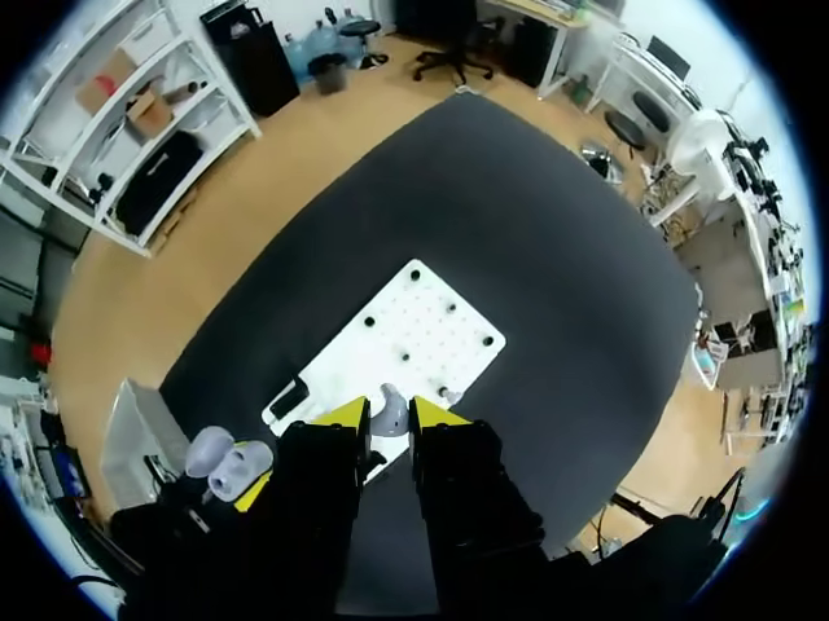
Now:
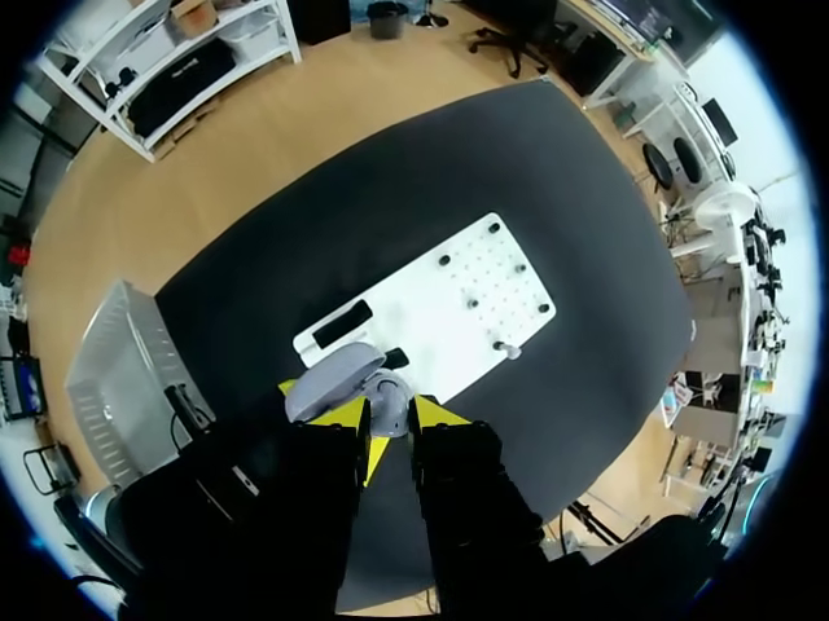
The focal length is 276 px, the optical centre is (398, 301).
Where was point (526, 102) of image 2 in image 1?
[439, 126]
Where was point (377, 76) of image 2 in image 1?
[331, 132]
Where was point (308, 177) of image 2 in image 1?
[249, 272]
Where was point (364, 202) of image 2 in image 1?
[295, 284]
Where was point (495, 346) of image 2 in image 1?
[439, 392]
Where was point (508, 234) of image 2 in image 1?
[433, 277]
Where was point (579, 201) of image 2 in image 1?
[514, 210]
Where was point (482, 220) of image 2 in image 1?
[402, 271]
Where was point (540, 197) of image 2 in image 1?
[465, 223]
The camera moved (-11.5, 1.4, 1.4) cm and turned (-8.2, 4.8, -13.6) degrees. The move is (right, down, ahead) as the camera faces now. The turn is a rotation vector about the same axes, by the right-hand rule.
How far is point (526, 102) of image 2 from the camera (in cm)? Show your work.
Match in image 1: (439, 126)
Lens distortion: too large to triangulate
Depth by eye ~ 36.4 cm
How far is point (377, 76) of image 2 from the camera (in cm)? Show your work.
Match in image 1: (331, 132)
Lens distortion: too large to triangulate
Depth by eye ~ 116.3 cm
